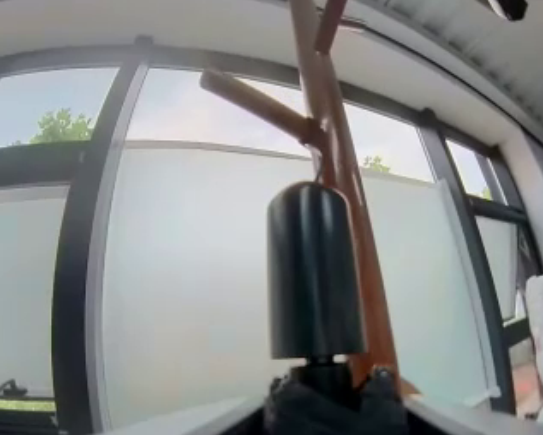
Based on this photo, what's the distance between the spot at pixel (398, 309) and the spot at pixel (432, 41) (inches)? Leave out the unit.
Answer:
60.1
I want the one farther from the camera, the spot at pixel (321, 50) or the spot at pixel (530, 300).
Answer:
spot at pixel (530, 300)
Tell me how far into the scene the spot at pixel (398, 309) sits, measured from the camera. Use inches. Leave out the unit.
Answer:
36.7
How far into the scene is the spot at pixel (422, 204), counting from the camera (inches)? Leave out the unit.
Answer:
48.9
What's the z-distance of the spot at pixel (136, 206) from the camera (inches)? Leave out the unit.
Answer:
34.8
Going by depth from the camera, is the spot at pixel (144, 242) the nearer one relative to the spot at pixel (432, 41)? Write 1 for yes and 0 for no.
Answer:
1
What's the spatial distance between the spot at pixel (144, 242) and the spot at pixel (422, 204) (inches)? Leave out the unit.
Answer:
50.7
